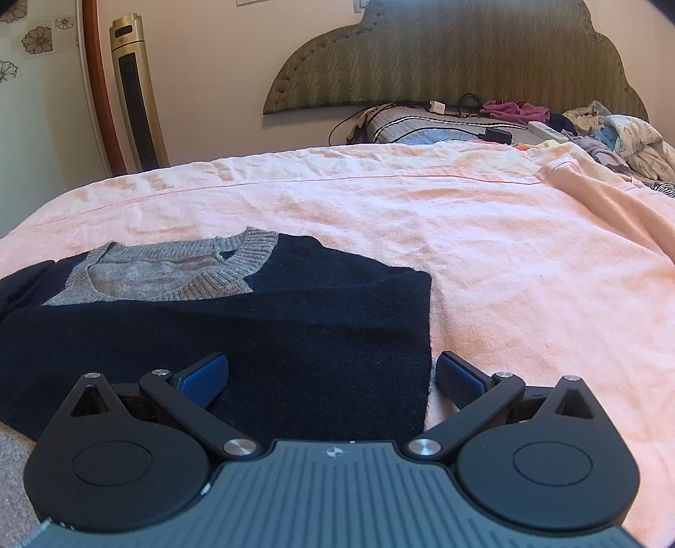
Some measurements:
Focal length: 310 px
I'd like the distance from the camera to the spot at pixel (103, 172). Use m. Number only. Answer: 1.085
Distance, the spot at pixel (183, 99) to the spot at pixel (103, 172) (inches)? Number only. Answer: 20.2
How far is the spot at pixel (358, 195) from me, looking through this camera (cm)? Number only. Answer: 29.2
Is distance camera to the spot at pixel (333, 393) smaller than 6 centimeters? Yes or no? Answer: no
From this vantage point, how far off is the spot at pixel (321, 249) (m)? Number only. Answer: 0.216
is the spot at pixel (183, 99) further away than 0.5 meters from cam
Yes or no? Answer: yes
